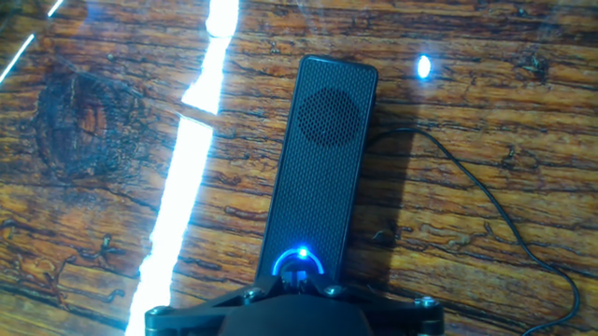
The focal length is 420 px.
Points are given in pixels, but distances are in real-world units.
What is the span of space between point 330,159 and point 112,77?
243 millimetres

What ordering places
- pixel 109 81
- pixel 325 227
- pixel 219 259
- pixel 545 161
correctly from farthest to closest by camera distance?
pixel 109 81, pixel 219 259, pixel 545 161, pixel 325 227

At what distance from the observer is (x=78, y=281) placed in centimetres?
38.8

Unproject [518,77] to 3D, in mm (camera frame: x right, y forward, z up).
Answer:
(173, 340, 70)

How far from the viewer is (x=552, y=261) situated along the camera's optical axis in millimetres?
319

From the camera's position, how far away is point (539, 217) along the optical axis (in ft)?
1.065

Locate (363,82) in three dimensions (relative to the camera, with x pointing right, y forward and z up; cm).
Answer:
(4.4, 30.3, 5.9)

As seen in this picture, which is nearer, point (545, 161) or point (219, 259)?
point (545, 161)

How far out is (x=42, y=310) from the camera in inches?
15.36

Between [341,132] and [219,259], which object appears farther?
[219,259]

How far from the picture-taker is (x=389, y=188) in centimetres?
34.8

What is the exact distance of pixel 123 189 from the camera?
1.283 ft

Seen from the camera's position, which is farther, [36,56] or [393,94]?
[36,56]

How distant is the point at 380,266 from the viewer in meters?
0.341

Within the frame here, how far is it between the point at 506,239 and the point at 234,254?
22.1 centimetres

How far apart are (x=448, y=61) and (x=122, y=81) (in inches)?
11.70

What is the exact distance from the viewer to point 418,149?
0.347 meters

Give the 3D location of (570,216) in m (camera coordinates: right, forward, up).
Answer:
(0.203, 0.321, -0.039)

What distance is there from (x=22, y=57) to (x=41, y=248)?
7.65 inches

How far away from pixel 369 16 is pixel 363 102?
110 mm

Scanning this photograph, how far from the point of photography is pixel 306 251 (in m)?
0.296

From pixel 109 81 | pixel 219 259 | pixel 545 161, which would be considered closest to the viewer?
pixel 545 161

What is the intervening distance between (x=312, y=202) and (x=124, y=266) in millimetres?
198
